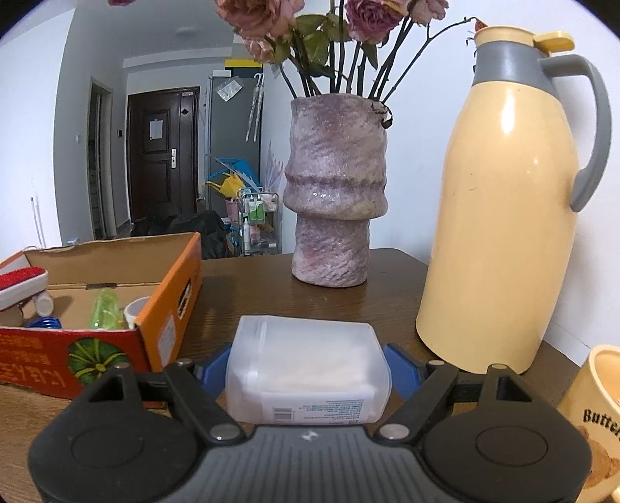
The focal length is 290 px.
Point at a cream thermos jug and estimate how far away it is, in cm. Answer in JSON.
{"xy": [515, 189], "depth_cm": 16.5}
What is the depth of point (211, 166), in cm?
258.8
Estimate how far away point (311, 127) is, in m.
0.302
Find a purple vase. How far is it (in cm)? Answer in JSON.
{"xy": [334, 171], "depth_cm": 31.0}
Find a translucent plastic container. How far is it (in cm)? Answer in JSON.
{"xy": [293, 371], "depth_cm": 11.9}
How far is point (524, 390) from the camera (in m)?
0.067
